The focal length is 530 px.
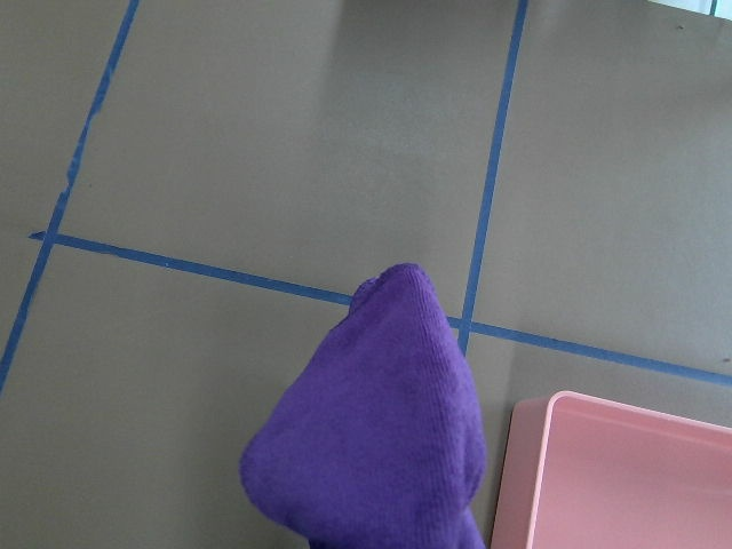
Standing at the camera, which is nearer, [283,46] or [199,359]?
[199,359]

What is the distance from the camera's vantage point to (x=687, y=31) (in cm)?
59.0

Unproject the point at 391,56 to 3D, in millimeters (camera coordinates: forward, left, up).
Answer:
(561, -26, 229)

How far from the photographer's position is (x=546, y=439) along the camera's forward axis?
394 mm

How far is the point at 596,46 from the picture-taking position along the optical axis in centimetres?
57.9

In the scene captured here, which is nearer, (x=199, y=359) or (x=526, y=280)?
(x=199, y=359)

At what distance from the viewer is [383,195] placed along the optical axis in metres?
0.530

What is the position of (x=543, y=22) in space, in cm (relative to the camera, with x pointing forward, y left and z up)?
(58.1, -19.4, 27.6)

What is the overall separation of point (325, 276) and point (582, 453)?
0.960 ft

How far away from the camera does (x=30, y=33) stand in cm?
54.0

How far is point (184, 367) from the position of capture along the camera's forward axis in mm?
485

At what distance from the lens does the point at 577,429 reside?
496mm

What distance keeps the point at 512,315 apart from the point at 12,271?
0.475m

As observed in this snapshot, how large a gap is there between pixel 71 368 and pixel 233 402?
0.149m

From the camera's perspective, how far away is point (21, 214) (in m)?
0.502

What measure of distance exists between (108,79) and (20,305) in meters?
0.239

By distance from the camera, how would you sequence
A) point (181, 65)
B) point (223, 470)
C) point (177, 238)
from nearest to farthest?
1. point (223, 470)
2. point (177, 238)
3. point (181, 65)

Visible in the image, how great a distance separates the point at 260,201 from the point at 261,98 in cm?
11.1

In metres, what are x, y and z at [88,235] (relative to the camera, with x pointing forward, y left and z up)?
(0.503, 0.265, 0.036)

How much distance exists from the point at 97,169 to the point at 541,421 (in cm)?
46.4

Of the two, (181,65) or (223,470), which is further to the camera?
(181,65)

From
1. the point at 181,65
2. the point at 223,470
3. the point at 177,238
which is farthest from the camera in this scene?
the point at 181,65

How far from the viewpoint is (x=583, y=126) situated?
56.0cm
